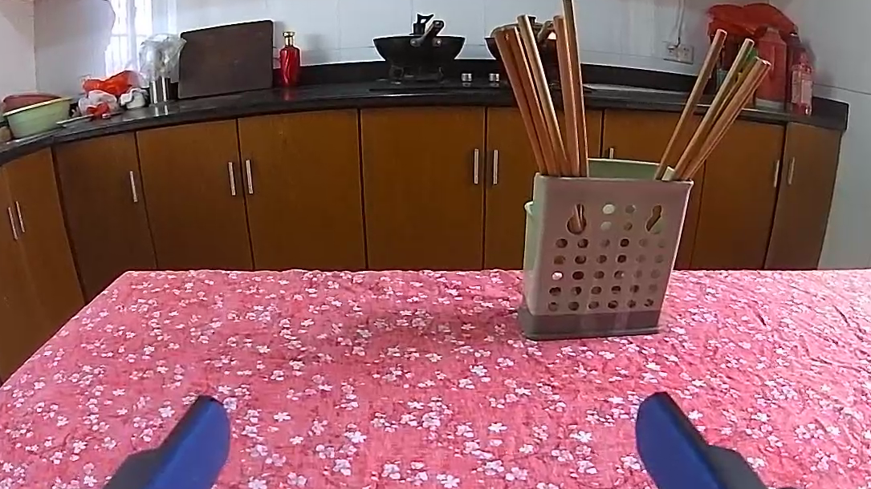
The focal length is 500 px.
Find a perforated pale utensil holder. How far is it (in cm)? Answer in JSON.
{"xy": [595, 278], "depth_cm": 39.8}
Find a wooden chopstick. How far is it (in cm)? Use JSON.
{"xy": [755, 75], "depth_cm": 29.3}
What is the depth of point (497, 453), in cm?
29.2
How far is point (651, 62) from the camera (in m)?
1.934
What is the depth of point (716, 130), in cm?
33.0
